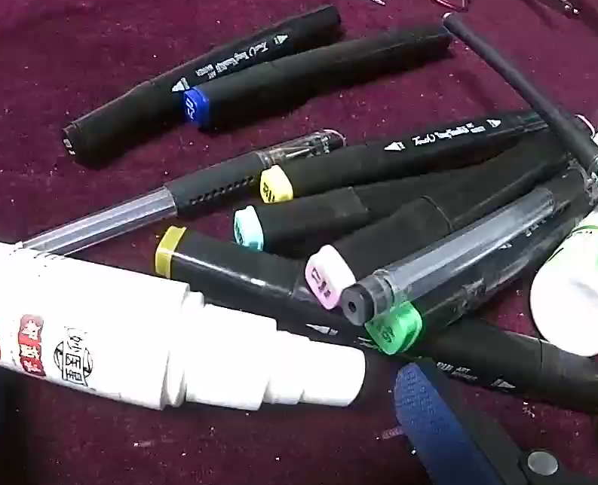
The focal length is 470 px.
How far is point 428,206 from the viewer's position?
0.390 ft

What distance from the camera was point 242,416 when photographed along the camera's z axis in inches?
4.31

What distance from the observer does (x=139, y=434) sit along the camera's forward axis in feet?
0.33

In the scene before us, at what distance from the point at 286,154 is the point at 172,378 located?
0.09 meters

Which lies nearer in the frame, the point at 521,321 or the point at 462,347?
the point at 462,347

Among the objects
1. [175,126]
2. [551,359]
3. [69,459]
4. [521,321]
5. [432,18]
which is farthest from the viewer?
[432,18]

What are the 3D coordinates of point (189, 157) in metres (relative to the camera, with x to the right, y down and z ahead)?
(-0.037, -0.030, 0.156)

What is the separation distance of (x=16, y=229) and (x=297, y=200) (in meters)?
0.09

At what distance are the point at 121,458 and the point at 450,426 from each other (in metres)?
0.07

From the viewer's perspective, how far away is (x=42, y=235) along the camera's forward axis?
0.12m

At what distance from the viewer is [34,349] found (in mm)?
83

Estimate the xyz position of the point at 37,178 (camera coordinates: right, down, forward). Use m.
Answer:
(-0.088, -0.022, 0.140)

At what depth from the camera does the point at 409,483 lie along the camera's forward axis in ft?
0.35

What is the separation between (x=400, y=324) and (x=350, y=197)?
4.9 centimetres

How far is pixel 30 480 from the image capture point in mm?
88

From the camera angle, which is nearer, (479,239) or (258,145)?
(479,239)

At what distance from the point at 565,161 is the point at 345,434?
11.7 cm

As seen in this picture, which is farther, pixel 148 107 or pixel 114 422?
pixel 148 107

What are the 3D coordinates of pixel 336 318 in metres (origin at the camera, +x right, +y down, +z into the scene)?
(0.010, 0.019, 0.113)

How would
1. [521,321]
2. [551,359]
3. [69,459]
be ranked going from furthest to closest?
1. [521,321]
2. [551,359]
3. [69,459]

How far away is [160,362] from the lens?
0.09 metres

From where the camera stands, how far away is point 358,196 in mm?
137

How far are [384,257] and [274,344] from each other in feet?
0.10
